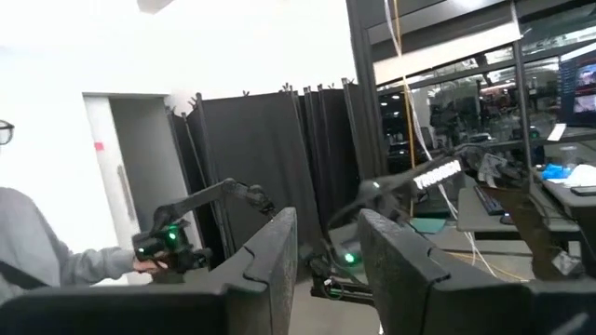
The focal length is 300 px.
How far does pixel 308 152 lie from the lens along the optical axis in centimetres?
302.9

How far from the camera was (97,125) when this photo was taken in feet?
9.516

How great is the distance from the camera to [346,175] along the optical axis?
10.378 ft

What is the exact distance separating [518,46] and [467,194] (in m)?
2.525

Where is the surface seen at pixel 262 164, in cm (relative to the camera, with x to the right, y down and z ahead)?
(-35.9, -3.1, 260.7)

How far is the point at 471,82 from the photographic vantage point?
3.345 metres

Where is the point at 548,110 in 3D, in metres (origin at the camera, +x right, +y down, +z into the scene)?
(2.551, -0.602, 3.122)

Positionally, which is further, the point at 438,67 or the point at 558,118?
the point at 438,67

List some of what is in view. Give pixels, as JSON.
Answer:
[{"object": "grey sleeve", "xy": [37, 256]}]

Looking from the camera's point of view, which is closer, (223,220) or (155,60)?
(223,220)

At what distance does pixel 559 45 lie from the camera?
298.7 centimetres

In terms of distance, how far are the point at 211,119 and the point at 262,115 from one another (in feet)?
1.509

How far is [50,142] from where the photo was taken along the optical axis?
251.3 centimetres

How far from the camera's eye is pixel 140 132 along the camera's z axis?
3280 millimetres

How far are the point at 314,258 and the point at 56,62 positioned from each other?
2975mm

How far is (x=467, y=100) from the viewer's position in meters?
3.400

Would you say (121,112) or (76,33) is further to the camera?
(121,112)

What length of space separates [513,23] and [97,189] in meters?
4.350
